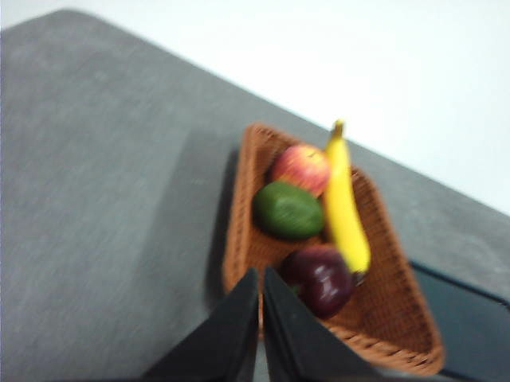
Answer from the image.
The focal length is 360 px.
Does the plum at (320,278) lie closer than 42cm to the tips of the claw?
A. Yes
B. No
A
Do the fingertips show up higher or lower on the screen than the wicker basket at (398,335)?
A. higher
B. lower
A
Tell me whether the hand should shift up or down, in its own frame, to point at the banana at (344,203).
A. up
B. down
B
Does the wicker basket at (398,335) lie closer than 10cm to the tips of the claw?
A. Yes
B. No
B
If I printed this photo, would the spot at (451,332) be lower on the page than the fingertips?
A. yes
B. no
A
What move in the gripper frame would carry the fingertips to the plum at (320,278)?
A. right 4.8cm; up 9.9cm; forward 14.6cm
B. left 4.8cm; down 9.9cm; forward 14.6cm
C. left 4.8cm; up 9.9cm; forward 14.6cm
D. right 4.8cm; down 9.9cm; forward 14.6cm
D
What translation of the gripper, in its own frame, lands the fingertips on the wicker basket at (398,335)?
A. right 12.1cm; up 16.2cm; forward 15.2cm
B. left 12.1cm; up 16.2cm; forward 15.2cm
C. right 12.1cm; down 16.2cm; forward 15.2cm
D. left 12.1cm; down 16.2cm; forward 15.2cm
C
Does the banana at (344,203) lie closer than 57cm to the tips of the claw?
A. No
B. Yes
B
